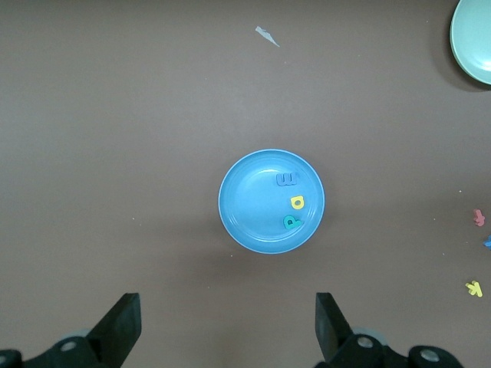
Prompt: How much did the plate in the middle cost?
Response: The photo doesn't show what the plate cost, so I can't tell.

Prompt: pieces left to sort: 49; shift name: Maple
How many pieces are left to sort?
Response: 49 pieces

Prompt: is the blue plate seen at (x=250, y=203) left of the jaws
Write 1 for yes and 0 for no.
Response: 0

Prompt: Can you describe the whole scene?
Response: A blue plate holding some small colorful letter-shaped pieces sits on a plain grey-brown surface. A few more small colorful pieces lie near the right edge, and part of a pale turquoise dish shows in the top right corner. Two black gripper fingers reach in from the bottom, and a small pale scrap lies near the top.

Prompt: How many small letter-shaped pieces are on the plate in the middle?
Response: There are three small letter-shaped pieces on that plate.

